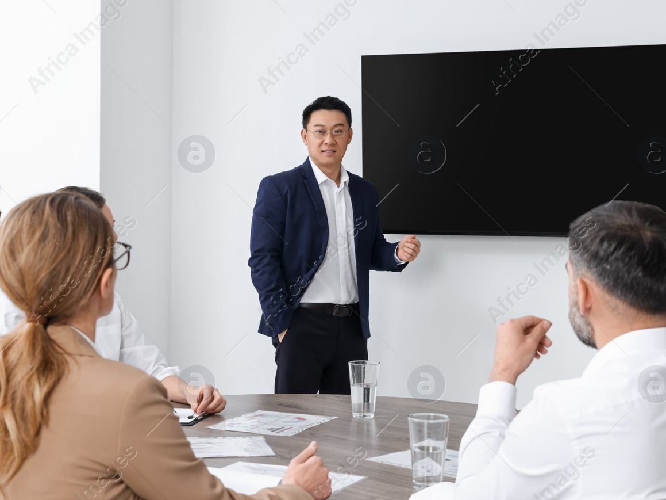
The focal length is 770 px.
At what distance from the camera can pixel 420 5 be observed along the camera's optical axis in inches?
157

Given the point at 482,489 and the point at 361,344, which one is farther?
the point at 361,344

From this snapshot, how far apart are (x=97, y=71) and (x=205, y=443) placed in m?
2.50

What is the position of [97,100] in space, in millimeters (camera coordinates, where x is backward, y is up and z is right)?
(-3753, 733, -1157)

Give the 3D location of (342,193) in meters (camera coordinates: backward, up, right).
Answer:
(-3.71, 0.27, 0.04)

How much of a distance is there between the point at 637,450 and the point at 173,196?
3.59 meters

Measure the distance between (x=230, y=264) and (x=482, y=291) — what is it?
1.41 meters

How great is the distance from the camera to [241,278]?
4.33 metres

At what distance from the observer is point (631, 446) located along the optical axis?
119 cm

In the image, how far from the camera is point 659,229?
51.7 inches

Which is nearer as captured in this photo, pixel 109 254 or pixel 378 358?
pixel 109 254

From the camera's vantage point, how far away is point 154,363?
2.44 m

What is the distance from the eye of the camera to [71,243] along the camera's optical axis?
119 centimetres

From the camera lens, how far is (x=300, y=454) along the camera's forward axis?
1.53 metres

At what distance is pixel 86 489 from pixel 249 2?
3552mm

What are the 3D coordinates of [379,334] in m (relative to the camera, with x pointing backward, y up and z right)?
(-4.10, -0.45, 0.25)

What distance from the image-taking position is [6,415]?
1.14 metres

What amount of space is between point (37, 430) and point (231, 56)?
3437 millimetres

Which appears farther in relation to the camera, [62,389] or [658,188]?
[658,188]

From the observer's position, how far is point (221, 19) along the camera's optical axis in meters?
4.32

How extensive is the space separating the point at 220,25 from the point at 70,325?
11.1 ft
